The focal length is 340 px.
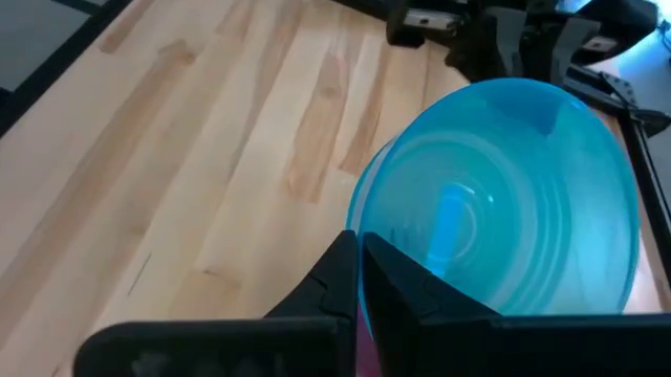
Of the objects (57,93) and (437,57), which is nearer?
(57,93)

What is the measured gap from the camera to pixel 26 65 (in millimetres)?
325

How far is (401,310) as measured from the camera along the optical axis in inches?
2.71

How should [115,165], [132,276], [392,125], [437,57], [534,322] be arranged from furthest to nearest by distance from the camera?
[437,57] → [392,125] → [115,165] → [132,276] → [534,322]

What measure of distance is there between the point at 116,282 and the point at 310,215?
16.9 cm

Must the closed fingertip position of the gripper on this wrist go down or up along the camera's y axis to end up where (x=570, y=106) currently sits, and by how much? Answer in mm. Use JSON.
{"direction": "up", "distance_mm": 50}

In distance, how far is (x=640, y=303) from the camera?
0.405 metres

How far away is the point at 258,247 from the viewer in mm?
306

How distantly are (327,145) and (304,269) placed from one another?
5.65 inches

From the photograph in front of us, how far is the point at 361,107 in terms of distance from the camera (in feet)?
1.390

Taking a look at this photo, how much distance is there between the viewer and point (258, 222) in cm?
31.7

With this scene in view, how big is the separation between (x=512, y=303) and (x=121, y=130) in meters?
0.345

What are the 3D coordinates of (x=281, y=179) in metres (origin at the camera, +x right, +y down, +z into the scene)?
(-0.054, -0.011, 0.345)

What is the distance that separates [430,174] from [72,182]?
0.988 feet

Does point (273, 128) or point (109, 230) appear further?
point (273, 128)

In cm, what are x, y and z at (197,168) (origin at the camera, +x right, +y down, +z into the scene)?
(-13.1, -2.1, 32.5)

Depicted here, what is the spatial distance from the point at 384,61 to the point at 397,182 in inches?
15.47

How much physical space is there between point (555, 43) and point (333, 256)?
0.199 meters

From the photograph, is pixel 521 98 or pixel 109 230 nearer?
pixel 521 98

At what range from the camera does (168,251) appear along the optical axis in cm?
28.3

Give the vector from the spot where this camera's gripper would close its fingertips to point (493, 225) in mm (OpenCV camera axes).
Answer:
(56, -3, 35)

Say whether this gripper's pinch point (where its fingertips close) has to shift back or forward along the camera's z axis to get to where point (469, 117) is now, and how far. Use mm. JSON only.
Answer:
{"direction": "forward", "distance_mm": 20}

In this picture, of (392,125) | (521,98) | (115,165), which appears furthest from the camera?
(392,125)

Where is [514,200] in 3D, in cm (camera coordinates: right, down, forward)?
(7.5, 0.4, 14.4)

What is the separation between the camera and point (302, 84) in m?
0.414

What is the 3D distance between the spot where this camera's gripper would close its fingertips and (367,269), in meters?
0.017

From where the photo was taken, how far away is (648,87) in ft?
2.017
